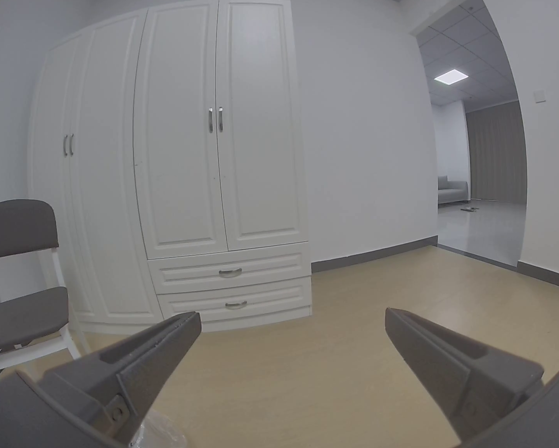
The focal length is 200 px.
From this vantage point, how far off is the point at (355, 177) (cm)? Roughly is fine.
roughly 157 cm
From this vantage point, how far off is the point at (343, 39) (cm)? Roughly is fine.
roughly 134 cm
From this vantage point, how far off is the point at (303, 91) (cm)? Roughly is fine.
roughly 136 cm
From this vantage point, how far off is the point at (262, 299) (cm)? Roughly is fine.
roughly 101 cm
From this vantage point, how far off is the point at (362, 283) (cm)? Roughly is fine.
roughly 137 cm
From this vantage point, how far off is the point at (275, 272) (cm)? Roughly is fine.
roughly 99 cm
